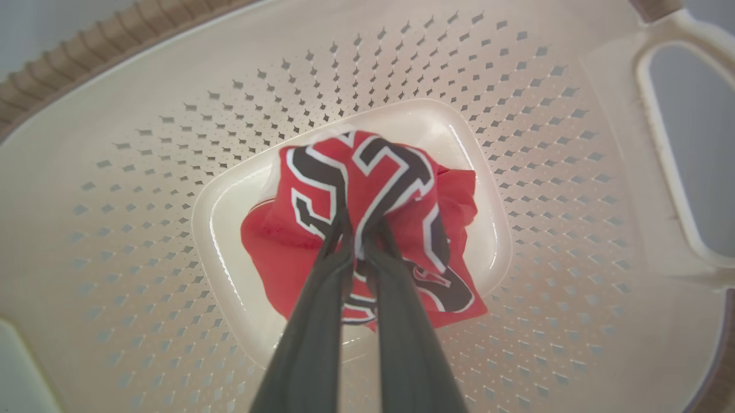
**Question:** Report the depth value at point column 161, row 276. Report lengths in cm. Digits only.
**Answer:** 18.7

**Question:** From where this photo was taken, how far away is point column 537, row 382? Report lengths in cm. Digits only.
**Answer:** 16.1

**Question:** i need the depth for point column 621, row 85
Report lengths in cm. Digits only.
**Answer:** 13.2

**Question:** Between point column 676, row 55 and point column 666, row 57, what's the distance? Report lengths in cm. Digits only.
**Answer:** 0.3

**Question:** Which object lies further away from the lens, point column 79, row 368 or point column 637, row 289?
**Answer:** point column 637, row 289

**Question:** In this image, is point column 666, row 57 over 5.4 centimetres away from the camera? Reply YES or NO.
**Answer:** YES

